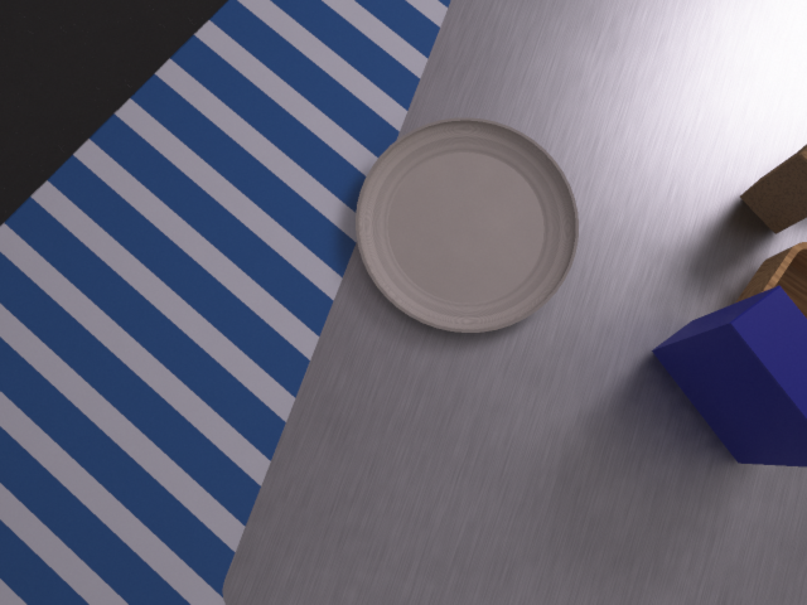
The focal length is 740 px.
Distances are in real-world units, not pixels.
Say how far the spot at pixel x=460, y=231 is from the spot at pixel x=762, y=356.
0.202 metres.
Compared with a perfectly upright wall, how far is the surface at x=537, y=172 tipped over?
69°.
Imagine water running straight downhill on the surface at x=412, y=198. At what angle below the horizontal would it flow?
0°.
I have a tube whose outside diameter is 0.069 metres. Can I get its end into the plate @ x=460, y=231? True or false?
True.
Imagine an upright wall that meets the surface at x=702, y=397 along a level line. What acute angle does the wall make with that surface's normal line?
90°.
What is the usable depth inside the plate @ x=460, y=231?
0.010 metres.
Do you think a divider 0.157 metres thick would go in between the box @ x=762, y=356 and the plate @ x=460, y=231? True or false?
False.
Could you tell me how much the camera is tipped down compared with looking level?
79°.
